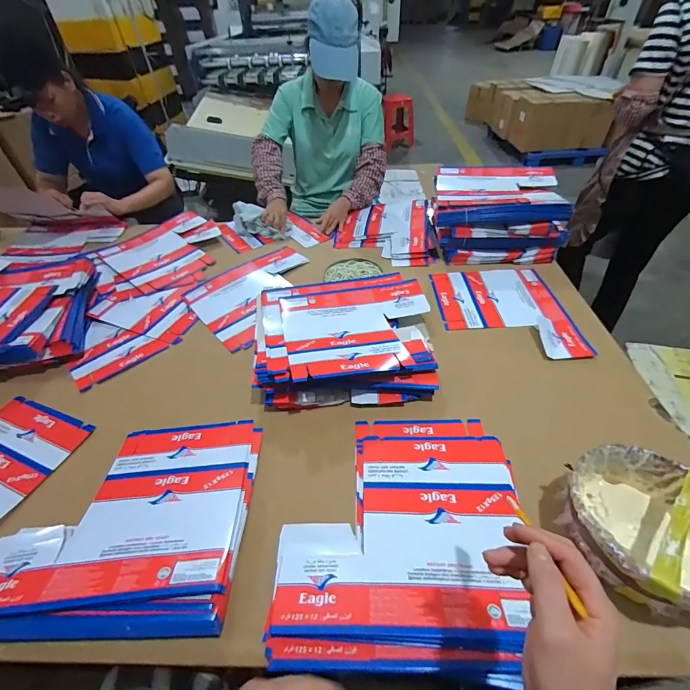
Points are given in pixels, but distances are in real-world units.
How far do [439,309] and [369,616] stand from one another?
66.3 centimetres

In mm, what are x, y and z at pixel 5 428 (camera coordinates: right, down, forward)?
(-682, 169, 715)

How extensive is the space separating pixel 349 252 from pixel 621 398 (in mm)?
807

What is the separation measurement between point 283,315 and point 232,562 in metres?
0.495

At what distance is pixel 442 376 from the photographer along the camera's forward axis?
2.612 ft

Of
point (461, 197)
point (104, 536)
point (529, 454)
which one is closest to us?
point (104, 536)

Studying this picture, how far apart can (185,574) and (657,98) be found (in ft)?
5.455

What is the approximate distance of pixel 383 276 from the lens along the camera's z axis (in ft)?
3.018

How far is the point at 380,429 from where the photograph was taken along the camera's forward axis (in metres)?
0.669

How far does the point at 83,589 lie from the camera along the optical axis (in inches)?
17.91

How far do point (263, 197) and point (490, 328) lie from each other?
0.910 metres

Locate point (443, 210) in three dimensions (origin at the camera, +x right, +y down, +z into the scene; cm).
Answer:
(27.2, -37.1, 97.7)

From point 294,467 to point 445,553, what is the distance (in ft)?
0.896

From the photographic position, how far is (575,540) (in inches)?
18.84

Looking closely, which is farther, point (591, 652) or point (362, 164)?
point (362, 164)

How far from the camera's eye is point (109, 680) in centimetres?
44.8

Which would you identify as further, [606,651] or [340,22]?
[340,22]

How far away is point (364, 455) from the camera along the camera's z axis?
629 mm

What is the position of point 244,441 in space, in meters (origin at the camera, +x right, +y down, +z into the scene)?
(-0.187, 0.180, 0.661)

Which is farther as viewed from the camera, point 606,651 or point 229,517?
point 229,517

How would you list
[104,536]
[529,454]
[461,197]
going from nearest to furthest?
[104,536] → [529,454] → [461,197]

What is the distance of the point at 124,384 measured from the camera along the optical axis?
80.2 centimetres

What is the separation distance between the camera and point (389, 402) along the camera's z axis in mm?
701
